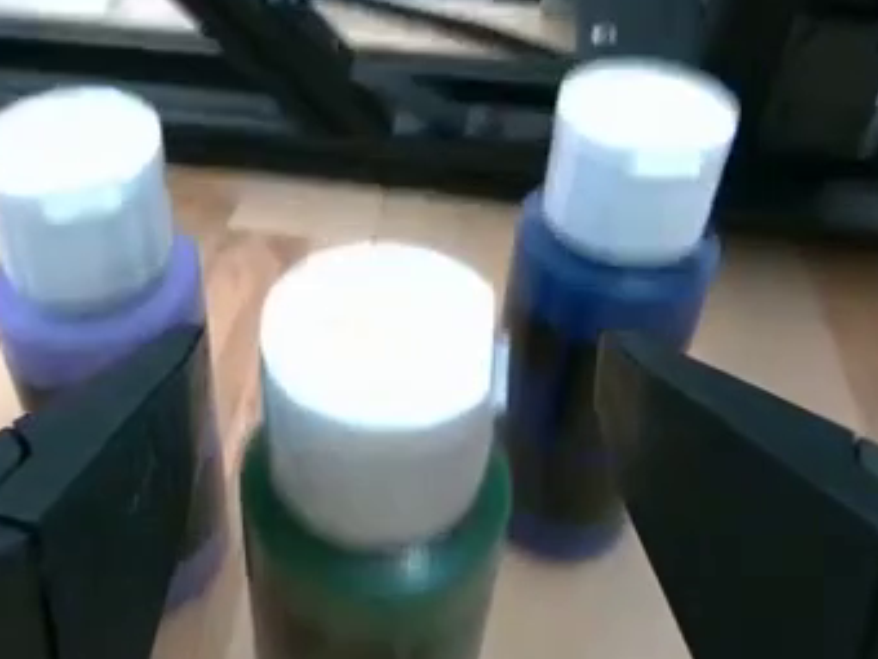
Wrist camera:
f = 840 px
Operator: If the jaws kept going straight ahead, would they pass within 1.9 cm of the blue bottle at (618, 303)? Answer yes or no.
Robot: no
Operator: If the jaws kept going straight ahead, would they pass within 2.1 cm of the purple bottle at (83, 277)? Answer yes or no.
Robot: no
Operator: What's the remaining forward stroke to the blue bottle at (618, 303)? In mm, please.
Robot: 26
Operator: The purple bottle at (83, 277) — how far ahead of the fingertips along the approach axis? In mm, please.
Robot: 14
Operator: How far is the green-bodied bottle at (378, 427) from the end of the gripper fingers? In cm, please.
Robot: 2.7
